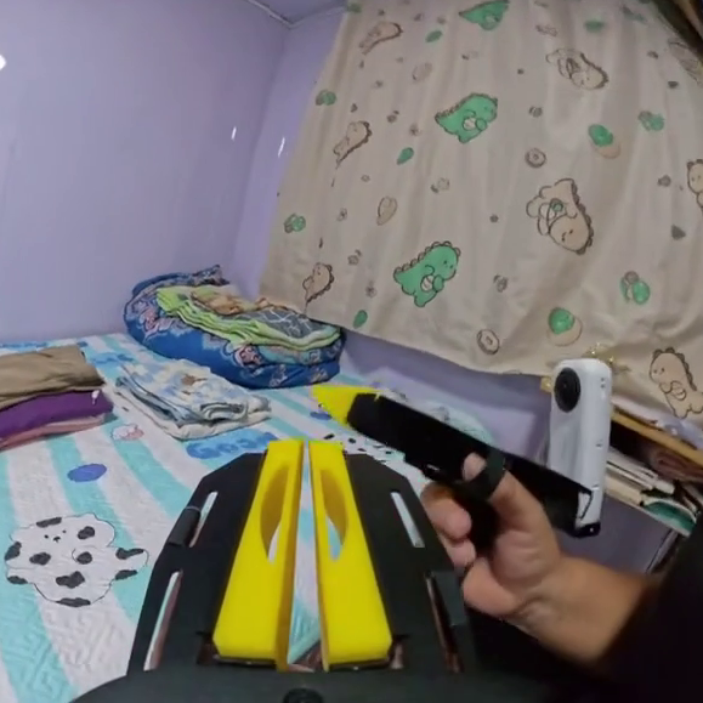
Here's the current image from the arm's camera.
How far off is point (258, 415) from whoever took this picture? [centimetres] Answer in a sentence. In camera coordinates, point (258, 415) has a depth of 78 cm.
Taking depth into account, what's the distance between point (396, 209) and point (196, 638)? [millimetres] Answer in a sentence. The distance separating point (396, 209) and point (196, 638) is roughly 1218 mm.
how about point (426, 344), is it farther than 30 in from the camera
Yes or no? yes
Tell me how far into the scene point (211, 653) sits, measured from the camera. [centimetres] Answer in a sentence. From the viewpoint of this photo, point (211, 653) is 5 cm away.
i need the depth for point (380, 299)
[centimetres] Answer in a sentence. Point (380, 299) sits 114 cm from the camera.
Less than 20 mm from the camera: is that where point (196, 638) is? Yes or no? no
